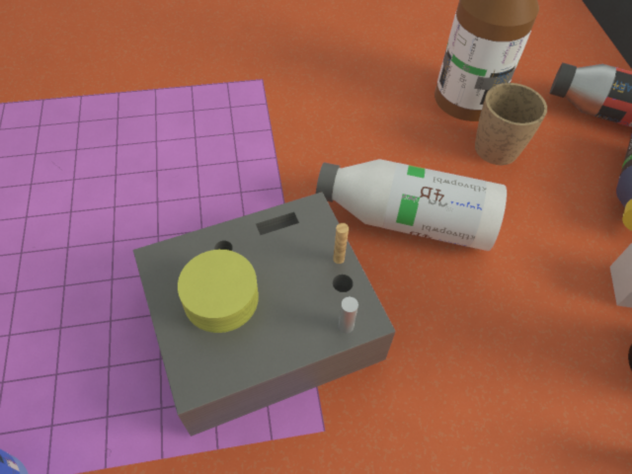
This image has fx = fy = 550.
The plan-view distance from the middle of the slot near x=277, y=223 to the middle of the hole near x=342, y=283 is 6.5 centimeters.
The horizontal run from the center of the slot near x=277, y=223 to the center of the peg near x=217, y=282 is 6.9 centimeters.
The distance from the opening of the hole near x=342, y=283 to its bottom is 1.6 centimeters.
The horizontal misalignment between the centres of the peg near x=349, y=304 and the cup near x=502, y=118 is 24.8 centimeters.
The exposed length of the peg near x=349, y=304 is 3.0 centimeters.
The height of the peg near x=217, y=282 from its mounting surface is 2.1 centimeters.
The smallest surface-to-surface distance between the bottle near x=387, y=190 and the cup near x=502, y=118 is 5.1 centimeters.
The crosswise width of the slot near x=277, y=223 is 1.1 centimeters.
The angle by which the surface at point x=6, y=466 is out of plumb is 0°.
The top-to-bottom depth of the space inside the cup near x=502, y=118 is 5.2 centimeters.
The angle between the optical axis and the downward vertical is 34°.
